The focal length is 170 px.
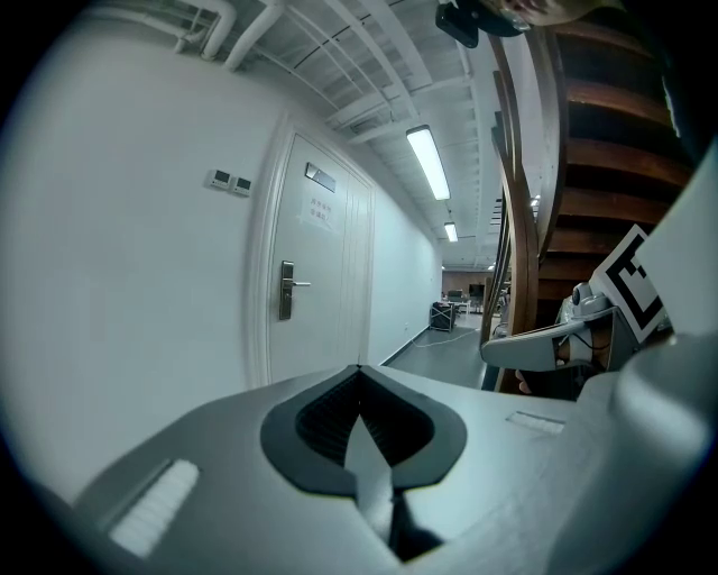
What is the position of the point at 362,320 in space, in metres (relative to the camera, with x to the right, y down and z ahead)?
(0.030, 0.332, 1.539)

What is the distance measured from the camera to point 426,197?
255.9 cm

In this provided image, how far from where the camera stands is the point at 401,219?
2258 mm

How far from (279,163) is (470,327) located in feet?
16.715

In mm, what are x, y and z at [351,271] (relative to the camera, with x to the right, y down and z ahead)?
(-65, -110, 1374)

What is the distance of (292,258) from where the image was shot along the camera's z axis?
0.924m

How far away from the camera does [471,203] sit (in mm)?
2530

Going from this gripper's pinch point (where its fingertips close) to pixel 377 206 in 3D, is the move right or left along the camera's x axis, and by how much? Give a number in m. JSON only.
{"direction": "right", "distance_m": 0.182}

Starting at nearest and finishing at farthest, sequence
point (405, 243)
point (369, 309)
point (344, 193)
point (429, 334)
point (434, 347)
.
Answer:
point (344, 193) < point (369, 309) < point (405, 243) < point (434, 347) < point (429, 334)

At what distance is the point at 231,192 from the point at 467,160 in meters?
2.329

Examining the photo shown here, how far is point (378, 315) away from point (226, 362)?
4.670ft

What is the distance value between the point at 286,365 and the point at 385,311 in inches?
49.97

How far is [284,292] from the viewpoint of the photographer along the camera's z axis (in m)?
0.884

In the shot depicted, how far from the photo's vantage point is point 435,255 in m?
4.252

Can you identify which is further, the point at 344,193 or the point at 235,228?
the point at 344,193

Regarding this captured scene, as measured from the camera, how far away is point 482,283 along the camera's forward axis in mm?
4240

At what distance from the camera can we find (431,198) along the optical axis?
8.497 ft

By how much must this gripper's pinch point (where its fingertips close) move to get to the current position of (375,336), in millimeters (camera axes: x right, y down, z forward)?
(157, 497, 1642)

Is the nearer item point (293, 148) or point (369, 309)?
point (293, 148)

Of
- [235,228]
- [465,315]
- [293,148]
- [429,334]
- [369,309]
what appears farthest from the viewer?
[465,315]

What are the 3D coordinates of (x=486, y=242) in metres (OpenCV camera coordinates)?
(3.288, -1.108, 3.748)

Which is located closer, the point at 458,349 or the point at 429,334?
the point at 458,349

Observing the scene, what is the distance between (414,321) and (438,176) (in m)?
2.258

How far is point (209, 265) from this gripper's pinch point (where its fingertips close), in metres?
0.789

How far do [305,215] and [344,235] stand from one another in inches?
15.13

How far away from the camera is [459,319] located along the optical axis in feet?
14.743

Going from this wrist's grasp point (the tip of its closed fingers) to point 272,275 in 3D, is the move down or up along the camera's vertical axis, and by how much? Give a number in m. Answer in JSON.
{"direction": "up", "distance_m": 0.100}
